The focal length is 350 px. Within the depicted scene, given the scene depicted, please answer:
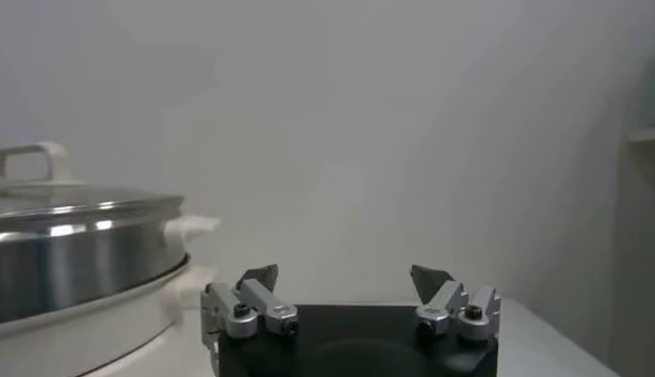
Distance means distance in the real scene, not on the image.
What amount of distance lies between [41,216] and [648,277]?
0.834 m

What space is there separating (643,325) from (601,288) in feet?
0.309

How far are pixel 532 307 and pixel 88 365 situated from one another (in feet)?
2.121

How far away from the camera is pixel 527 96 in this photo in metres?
0.585

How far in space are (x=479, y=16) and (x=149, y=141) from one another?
622 mm

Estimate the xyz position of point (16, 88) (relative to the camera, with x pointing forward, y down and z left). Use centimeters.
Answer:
(65.9, -19.0, 58.8)

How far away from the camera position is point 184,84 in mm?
636

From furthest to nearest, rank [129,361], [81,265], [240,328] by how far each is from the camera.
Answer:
[129,361] > [81,265] > [240,328]

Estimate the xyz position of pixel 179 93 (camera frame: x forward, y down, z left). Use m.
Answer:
(0.638, -0.174, 0.270)

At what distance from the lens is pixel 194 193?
25.37 inches

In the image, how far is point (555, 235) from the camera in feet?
1.954

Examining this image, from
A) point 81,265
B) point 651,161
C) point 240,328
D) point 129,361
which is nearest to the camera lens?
point 240,328

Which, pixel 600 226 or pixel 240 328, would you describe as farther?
pixel 600 226

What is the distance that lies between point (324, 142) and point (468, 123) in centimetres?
25.0

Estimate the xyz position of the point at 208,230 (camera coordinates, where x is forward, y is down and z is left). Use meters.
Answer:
(0.353, 0.042, 0.120)

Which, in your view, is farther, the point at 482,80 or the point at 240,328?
the point at 482,80

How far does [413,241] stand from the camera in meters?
0.618

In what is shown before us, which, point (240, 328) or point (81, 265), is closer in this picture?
point (240, 328)

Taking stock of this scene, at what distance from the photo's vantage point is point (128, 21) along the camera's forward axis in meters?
0.636

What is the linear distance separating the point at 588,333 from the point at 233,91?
757mm

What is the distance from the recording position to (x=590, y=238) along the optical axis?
58.9 cm

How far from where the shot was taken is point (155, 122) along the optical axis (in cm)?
64.4

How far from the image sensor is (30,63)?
0.655m
